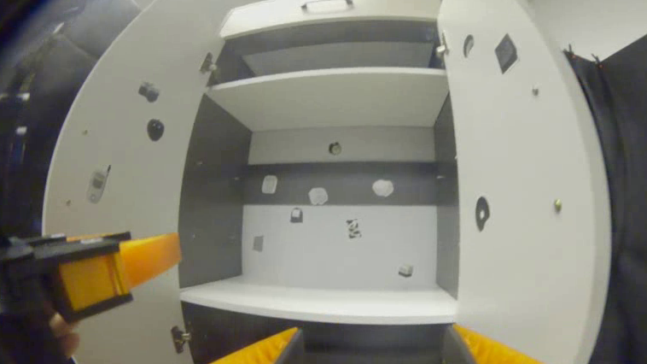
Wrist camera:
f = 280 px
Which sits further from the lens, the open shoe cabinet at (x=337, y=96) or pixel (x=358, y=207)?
Pixel (x=358, y=207)

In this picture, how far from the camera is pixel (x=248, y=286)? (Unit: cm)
53.8 cm

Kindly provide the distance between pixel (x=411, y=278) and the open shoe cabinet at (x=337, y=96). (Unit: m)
0.496 m

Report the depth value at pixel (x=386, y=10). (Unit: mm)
470 mm

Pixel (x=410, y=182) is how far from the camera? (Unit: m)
0.640 m

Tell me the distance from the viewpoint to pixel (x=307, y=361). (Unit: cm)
46.6 cm

